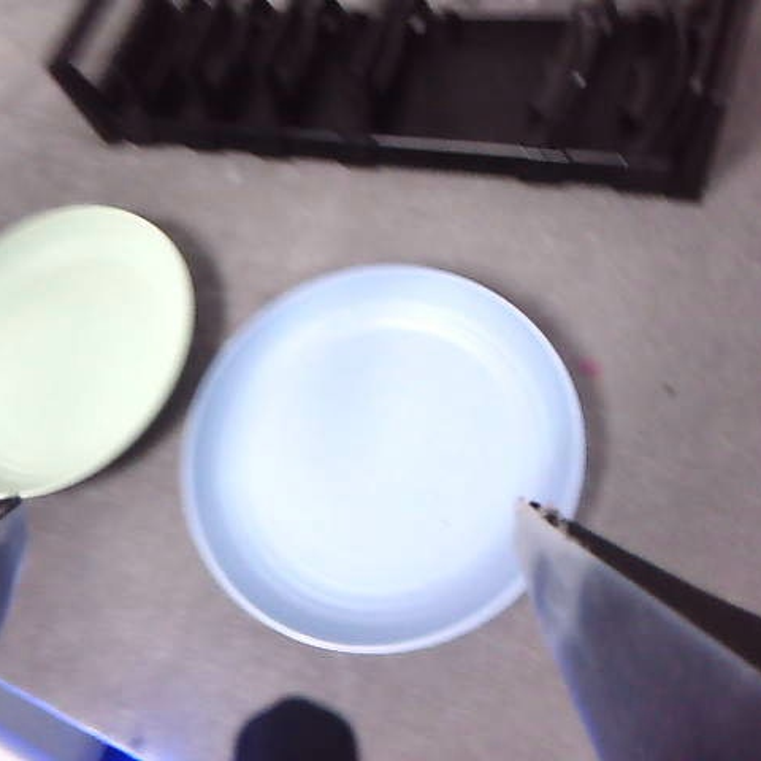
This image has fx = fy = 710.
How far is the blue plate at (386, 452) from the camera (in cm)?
35.9
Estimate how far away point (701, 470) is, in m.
0.327
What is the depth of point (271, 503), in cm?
38.8
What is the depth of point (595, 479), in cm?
34.0
